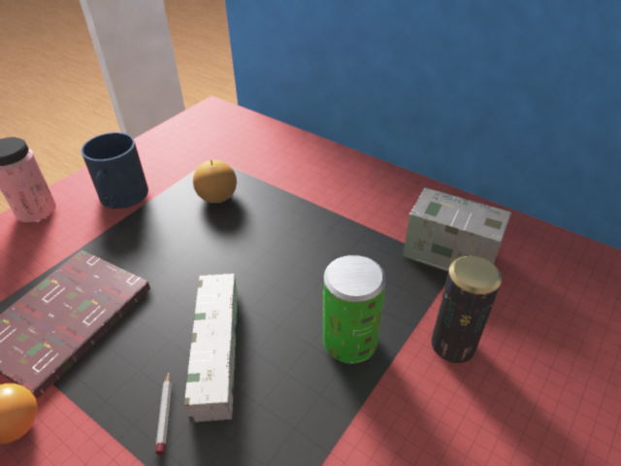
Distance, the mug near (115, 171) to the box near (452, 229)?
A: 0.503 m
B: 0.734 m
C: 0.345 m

A

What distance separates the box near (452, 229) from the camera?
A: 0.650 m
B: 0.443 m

A

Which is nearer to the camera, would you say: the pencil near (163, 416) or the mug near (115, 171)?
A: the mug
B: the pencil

B

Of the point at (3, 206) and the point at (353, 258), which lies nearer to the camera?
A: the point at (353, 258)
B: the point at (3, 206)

A

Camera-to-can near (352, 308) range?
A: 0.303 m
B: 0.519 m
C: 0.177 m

B

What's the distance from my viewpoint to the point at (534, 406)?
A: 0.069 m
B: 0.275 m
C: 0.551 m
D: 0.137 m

C

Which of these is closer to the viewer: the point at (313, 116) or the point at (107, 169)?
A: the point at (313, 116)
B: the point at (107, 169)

B

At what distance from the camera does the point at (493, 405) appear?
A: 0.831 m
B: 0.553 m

B

